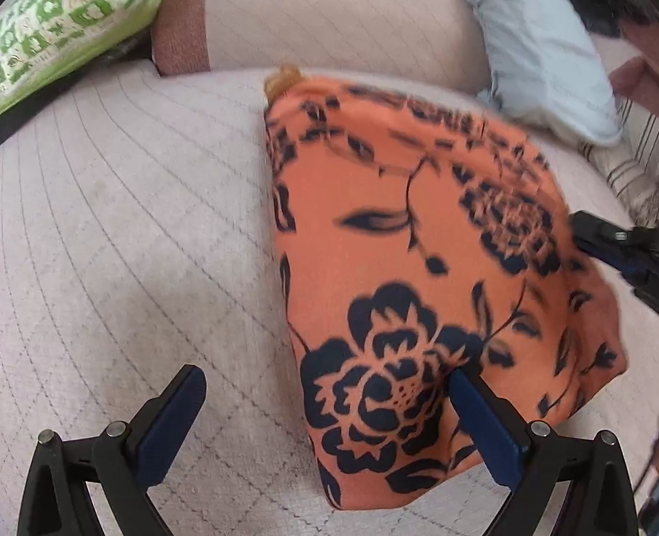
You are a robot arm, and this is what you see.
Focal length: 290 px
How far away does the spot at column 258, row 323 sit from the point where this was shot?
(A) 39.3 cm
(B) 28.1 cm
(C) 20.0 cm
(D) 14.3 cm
D
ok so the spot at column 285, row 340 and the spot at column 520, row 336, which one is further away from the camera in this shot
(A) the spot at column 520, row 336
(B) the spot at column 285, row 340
B
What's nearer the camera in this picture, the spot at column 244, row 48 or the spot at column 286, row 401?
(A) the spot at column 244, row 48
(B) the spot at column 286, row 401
B
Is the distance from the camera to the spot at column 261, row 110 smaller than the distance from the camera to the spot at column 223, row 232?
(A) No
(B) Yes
A
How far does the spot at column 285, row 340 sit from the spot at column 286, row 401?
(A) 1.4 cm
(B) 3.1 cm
B
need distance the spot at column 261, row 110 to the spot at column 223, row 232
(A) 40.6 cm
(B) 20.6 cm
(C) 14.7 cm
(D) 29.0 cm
C
